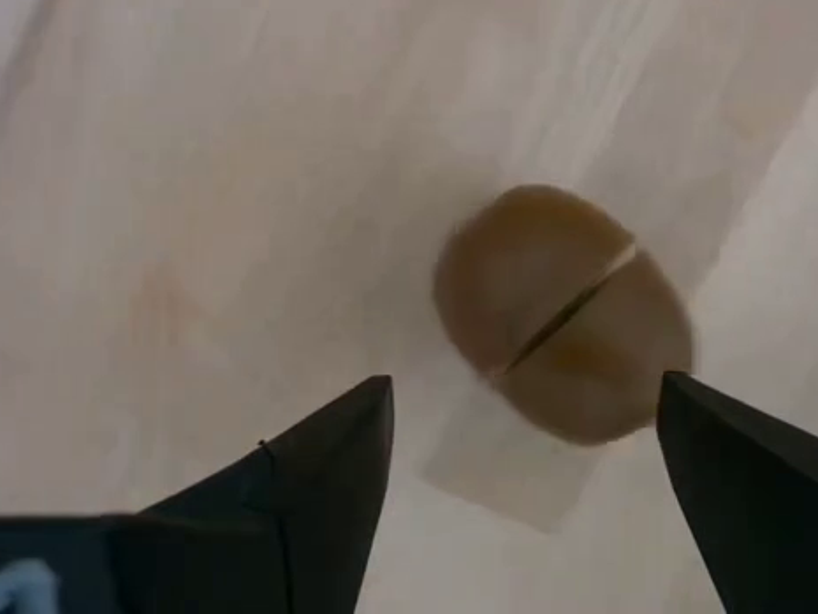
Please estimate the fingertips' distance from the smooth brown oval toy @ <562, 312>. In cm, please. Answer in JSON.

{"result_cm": 3.0}

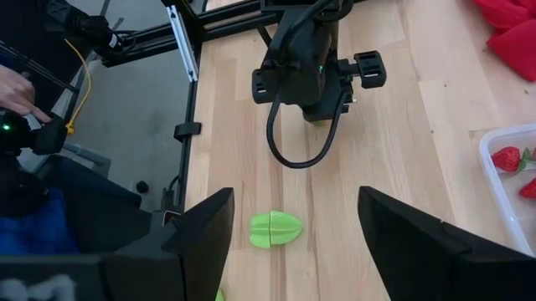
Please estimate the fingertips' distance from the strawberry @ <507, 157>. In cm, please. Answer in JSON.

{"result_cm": 38.0}

